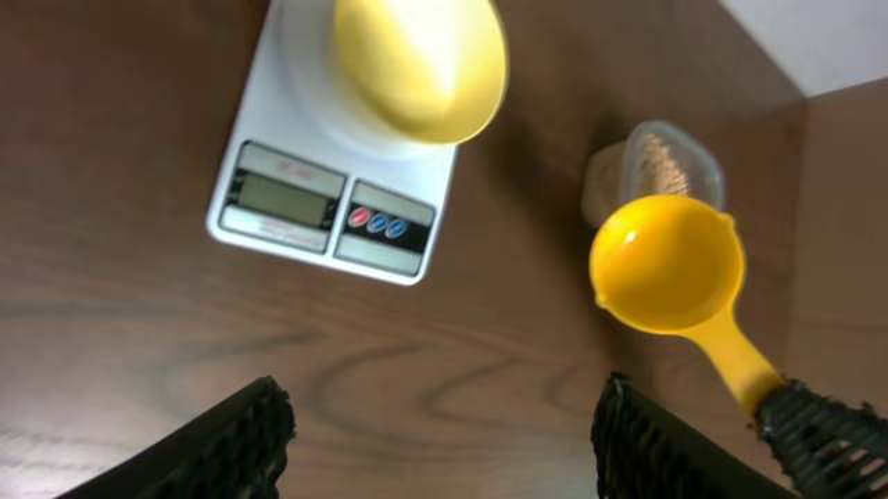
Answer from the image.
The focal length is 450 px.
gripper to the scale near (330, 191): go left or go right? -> Left.
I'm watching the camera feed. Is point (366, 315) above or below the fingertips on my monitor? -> Above.
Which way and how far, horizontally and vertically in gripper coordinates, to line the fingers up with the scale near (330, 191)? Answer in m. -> Left: 0.077 m, then down: 0.024 m.
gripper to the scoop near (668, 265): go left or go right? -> Right.
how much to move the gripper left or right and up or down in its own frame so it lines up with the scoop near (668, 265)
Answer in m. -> Right: 0.110 m, then down: 0.032 m.
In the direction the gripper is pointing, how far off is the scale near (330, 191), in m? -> 0.213 m.
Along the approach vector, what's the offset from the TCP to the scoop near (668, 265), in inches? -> 4.9 in.
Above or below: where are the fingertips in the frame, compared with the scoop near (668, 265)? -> Below.
